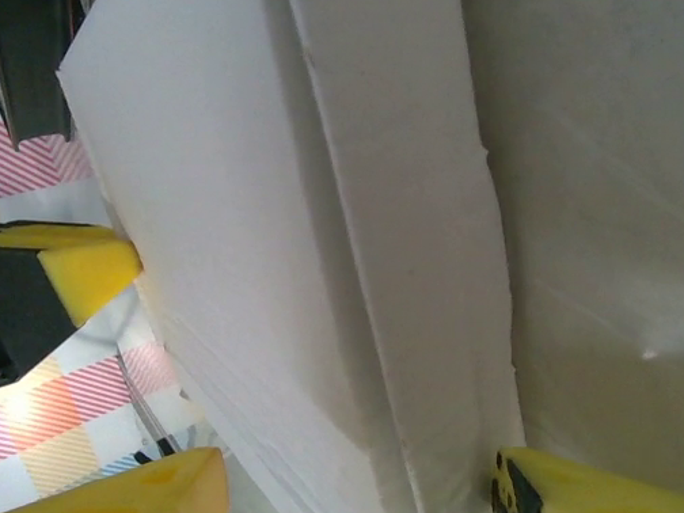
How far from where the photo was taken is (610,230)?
2.98 inches

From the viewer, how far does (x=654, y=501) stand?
6.8cm

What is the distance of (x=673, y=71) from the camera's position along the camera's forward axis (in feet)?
0.206

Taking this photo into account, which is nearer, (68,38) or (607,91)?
(607,91)

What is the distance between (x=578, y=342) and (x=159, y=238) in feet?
0.482

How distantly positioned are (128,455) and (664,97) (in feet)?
3.057

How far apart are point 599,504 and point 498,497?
23mm

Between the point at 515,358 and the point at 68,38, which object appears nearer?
the point at 515,358

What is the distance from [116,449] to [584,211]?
904 millimetres

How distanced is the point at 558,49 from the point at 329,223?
0.040 m

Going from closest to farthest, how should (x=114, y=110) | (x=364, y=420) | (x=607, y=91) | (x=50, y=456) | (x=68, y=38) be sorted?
(x=607, y=91)
(x=364, y=420)
(x=114, y=110)
(x=68, y=38)
(x=50, y=456)

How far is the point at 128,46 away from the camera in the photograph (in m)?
0.139

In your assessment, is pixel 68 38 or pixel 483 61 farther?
pixel 68 38

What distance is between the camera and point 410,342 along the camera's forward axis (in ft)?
0.278

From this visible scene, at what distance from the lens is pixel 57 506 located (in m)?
0.070

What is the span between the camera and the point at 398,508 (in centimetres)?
9.8

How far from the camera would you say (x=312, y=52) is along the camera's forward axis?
0.070m

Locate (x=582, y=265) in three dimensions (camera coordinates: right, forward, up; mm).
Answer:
(37, 81, -1)

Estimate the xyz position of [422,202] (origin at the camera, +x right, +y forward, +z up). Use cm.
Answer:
(1.2, 8.1, 0.8)

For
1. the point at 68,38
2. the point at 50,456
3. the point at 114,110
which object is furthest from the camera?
the point at 50,456

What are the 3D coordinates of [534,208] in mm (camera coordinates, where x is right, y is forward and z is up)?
(31, 86, 8)

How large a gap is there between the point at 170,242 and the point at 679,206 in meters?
0.149

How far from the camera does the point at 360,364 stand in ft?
0.289
